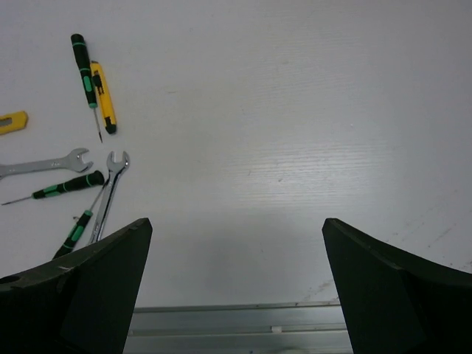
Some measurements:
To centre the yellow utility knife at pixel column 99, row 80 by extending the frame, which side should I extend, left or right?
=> left
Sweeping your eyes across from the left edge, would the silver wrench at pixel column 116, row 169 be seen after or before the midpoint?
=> before
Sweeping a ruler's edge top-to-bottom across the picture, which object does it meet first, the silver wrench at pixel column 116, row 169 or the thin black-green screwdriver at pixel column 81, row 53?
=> the thin black-green screwdriver
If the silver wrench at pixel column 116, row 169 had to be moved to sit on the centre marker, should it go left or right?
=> right
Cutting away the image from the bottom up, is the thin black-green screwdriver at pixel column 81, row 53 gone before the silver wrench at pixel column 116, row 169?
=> no
